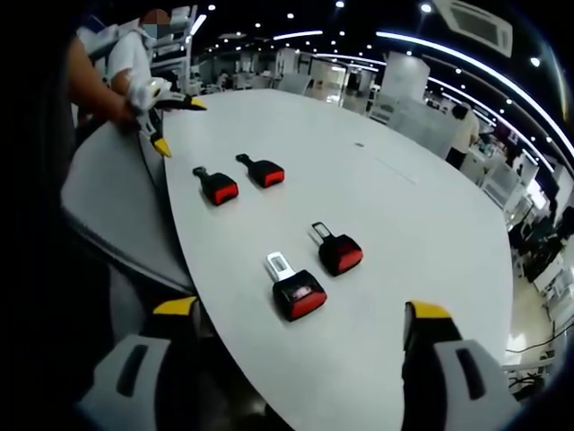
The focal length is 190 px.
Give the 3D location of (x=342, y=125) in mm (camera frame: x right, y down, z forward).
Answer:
(231, -450, 803)

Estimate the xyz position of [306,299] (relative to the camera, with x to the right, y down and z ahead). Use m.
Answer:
(0.014, 0.086, 0.192)

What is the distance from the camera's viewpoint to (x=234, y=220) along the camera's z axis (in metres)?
0.295

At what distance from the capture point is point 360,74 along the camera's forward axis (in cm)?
395.5

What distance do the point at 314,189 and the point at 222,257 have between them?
22.2 cm

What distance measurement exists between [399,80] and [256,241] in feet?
17.591

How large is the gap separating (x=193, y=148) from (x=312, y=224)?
1.392ft

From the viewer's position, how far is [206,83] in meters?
3.665

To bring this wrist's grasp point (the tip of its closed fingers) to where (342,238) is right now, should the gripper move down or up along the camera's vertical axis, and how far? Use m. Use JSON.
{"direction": "up", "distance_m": 0.036}

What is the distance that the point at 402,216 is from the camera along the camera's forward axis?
13.91 inches

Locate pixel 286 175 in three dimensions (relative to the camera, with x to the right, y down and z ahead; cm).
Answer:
(-1.5, -9.7, 40.6)

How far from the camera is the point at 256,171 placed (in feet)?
1.180

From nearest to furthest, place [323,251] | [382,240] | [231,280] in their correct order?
[231,280], [323,251], [382,240]

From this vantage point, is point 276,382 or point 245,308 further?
point 245,308

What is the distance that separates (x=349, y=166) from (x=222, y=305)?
439 mm

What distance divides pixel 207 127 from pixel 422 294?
80.3 centimetres

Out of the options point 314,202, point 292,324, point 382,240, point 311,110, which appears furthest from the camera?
point 311,110

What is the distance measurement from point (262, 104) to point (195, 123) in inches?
18.65

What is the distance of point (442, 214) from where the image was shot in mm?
390

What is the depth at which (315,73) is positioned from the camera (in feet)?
14.799

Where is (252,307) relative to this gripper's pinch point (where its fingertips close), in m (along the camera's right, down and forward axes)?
(-0.052, 0.040, 0.076)

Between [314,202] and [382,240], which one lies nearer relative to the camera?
[382,240]

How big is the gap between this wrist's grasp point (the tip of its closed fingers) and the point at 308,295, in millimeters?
73

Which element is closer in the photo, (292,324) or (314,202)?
(292,324)

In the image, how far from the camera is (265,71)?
4.141 m

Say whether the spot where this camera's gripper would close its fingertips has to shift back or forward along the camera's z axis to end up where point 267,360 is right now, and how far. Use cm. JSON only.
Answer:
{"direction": "forward", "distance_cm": 3.3}

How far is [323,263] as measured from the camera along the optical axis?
0.840 feet
